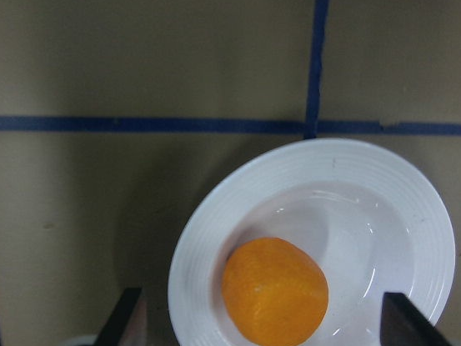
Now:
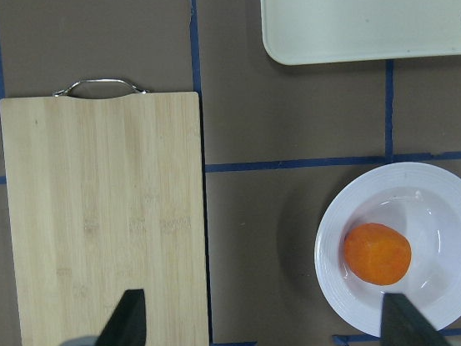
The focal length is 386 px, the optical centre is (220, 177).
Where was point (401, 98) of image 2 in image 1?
[342, 20]
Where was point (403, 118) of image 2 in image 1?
[341, 58]
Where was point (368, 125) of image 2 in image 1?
[282, 65]
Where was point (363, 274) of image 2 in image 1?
[245, 333]
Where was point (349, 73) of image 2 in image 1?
out of view
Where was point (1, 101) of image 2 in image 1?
out of view
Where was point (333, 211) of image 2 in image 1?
[202, 220]
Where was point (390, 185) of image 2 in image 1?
[306, 178]
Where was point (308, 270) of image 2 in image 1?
[168, 303]
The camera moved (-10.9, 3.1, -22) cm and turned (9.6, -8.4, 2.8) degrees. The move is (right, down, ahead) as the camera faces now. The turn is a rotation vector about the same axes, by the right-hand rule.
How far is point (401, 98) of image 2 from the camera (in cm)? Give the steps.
In image 1: (342, 20)
Lens distortion: small
Corrected for the turn = (342, 20) rotated by (-9.6, 8.4, -2.8) degrees = (393, 78)
Shift in y = 78 - 98 = -20 px
Pixels from centre = 78 - 177 = -99 px
Depth = (focal length * move down - pixels from centre * move ahead) / shift = (386 * 3.1 - (-99) * (-22)) / (-20) = (1196.6 - 2178) / (-20) = -981.4 / (-20) = 49.1 cm
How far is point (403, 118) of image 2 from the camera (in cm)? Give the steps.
In image 1: (341, 58)
Lens distortion: small
Corrected for the turn = (341, 58) rotated by (-9.6, 8.4, -2.8) degrees = (396, 114)
Shift in x = 396 - 403 = -7 px, too small to triangulate
Depth ≈ 49.4 cm
